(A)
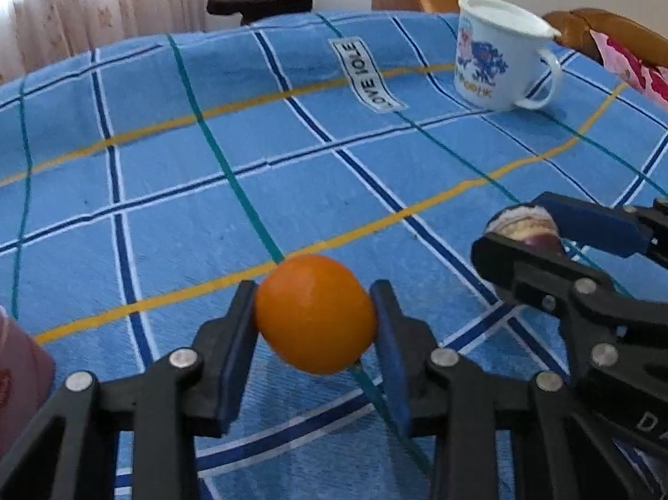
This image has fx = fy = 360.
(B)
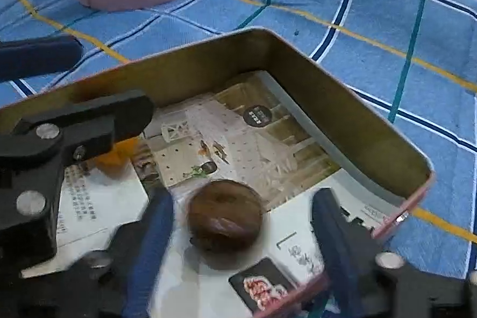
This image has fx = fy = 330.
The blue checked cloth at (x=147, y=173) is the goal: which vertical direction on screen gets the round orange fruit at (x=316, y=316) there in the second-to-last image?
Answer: up
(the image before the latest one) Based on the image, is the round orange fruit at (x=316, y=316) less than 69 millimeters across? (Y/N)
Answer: Y
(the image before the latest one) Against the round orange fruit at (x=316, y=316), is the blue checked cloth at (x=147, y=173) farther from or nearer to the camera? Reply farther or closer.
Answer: farther
